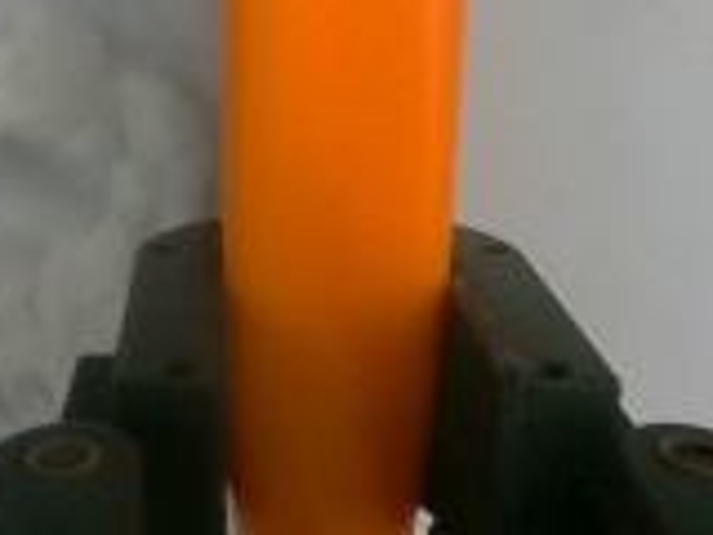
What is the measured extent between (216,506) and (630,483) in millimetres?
31

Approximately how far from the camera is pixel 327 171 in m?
0.086

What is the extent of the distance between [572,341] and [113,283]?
9.2 cm

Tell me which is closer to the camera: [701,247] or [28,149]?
[28,149]

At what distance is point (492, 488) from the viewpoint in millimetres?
80

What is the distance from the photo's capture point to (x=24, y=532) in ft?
0.200

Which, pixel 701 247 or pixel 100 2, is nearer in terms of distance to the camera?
pixel 100 2

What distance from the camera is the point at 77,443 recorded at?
0.072 meters

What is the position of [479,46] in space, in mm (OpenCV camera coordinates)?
(21, -39, 174)

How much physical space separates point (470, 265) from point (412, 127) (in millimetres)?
18

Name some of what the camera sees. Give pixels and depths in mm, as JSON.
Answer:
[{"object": "orange brush handle", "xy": [345, 162], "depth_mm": 86}]

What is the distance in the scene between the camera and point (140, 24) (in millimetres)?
157

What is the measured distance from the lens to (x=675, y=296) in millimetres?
184

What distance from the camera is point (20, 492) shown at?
2.55 inches

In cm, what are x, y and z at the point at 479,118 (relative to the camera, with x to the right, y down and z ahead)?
(2.1, -2.6, 17.4)

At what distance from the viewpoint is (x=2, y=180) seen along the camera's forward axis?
5.95 inches

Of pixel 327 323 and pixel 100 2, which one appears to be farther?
pixel 100 2
